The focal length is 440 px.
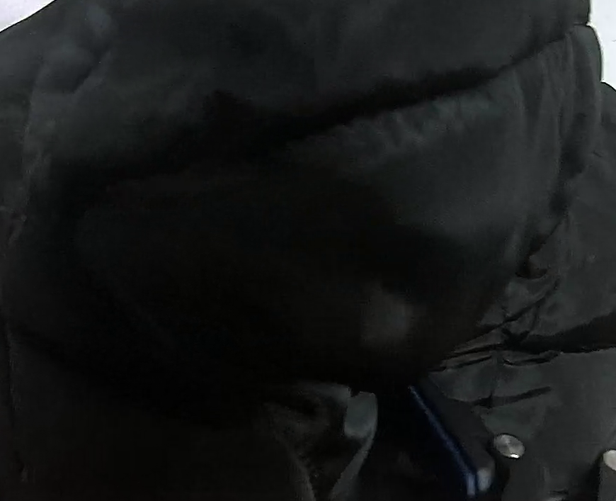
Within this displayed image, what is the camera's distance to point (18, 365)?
5.7 cm

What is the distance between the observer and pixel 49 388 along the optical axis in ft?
0.187

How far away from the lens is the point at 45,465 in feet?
0.177

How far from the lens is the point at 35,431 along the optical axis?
5.5 centimetres
